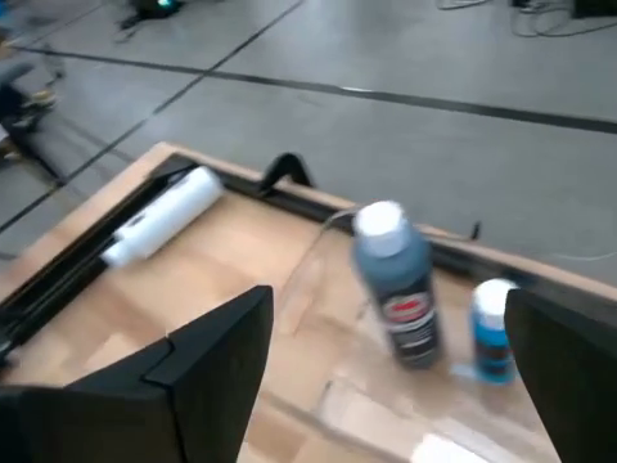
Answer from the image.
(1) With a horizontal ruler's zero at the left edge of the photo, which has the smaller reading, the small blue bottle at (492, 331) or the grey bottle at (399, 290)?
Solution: The grey bottle.
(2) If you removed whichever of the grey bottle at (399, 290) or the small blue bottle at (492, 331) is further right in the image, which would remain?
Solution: The grey bottle.
